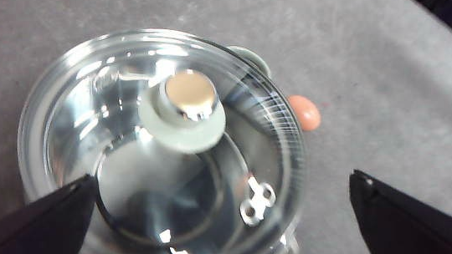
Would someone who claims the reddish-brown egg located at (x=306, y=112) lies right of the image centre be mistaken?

no

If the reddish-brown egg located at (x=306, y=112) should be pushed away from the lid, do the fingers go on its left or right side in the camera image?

left

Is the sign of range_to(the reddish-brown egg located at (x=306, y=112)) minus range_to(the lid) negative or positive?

positive

